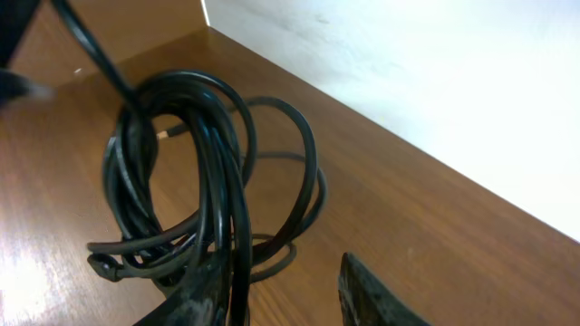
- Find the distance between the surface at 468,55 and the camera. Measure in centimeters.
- 42.3 cm
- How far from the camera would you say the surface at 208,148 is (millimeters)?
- 115 mm
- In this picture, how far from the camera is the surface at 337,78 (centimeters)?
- 66.1 cm
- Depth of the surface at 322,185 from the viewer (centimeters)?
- 54.1 cm
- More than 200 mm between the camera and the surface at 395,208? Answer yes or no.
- yes
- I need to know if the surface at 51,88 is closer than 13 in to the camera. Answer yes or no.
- no
